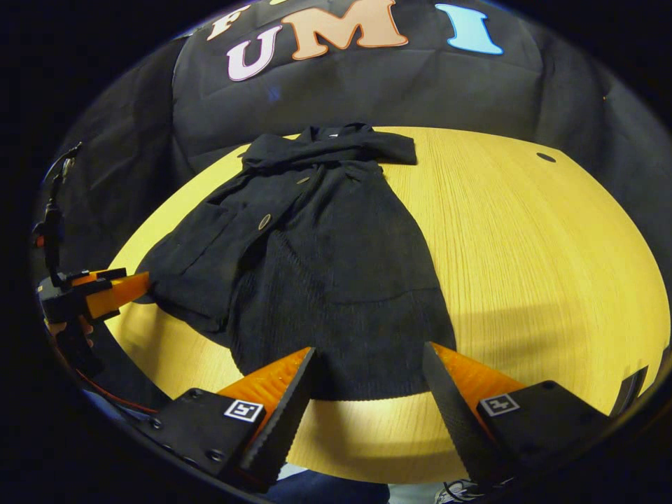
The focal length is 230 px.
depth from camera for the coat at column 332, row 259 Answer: The camera is 201 mm from the coat at column 332, row 259.
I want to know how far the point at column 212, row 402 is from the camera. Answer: Its depth is about 63 mm.
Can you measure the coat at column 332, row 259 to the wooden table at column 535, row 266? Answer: Just about 192 mm.
